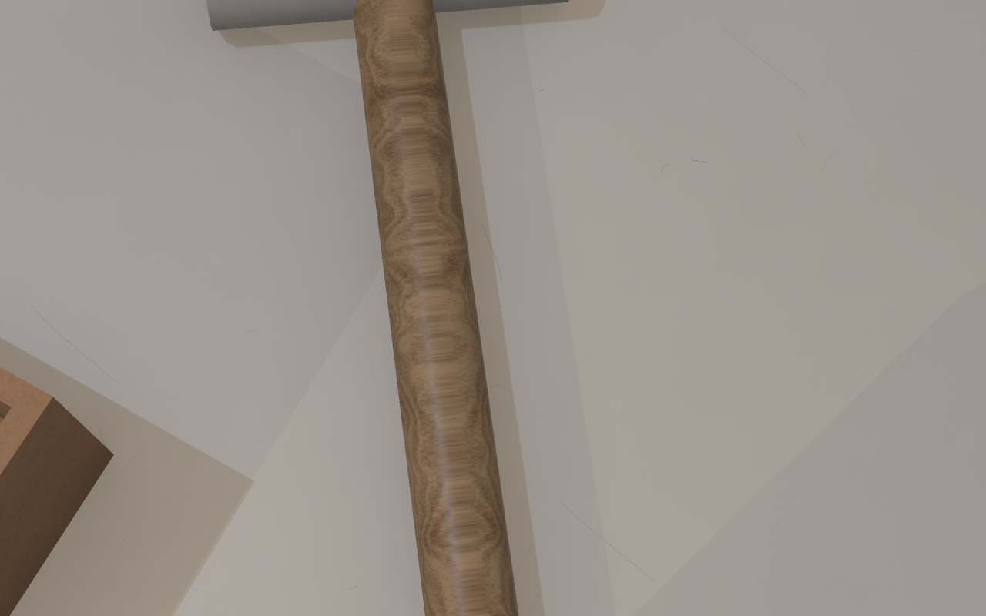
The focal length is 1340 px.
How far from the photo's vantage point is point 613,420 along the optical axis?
391 mm

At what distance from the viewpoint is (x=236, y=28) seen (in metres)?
0.406

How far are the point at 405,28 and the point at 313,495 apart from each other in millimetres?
138

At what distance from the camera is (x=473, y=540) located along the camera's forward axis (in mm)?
352

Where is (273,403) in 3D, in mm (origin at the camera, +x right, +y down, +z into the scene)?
(-63, 27, 383)

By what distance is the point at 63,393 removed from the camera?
0.379 metres

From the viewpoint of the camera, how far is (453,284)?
0.373 meters

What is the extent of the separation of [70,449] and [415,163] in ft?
0.401

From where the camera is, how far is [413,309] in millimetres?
370

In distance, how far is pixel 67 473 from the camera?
1.122 feet

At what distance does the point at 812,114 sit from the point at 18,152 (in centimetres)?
24.4

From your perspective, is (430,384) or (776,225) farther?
(776,225)

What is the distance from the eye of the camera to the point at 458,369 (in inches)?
14.38

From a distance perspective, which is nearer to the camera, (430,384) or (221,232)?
(430,384)

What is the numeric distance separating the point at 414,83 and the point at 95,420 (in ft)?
0.433

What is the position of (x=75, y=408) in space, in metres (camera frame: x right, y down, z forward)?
(-0.118, 0.028, 0.378)

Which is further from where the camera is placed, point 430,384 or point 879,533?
point 879,533

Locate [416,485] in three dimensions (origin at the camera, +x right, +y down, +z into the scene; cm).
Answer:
(-2.1, 4.8, 36.1)

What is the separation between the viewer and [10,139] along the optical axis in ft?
1.307

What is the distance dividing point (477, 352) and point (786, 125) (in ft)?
0.424

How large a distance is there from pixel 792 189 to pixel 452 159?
0.109 m
